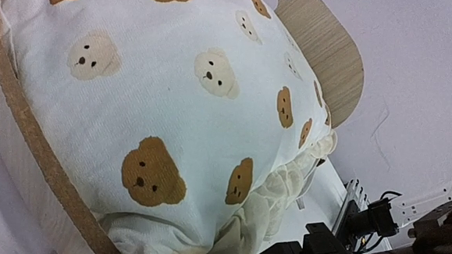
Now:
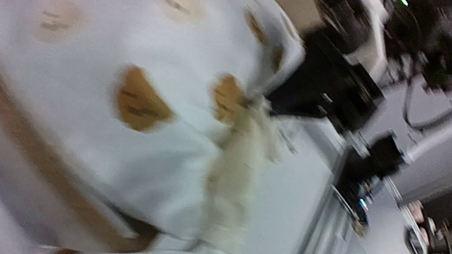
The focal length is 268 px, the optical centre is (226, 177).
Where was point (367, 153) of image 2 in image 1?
[367, 209]
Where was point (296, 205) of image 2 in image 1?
out of view
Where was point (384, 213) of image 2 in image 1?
out of view
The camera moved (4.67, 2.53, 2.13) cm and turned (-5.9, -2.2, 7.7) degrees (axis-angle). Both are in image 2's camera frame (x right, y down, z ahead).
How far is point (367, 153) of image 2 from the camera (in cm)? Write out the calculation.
Match in image 1: (367, 209)
Lens distortion: too large to triangulate
Estimated depth ~ 55.2 cm
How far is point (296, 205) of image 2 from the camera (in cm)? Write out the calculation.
Match in image 1: out of view, so can't triangulate
Estimated depth ~ 46.3 cm
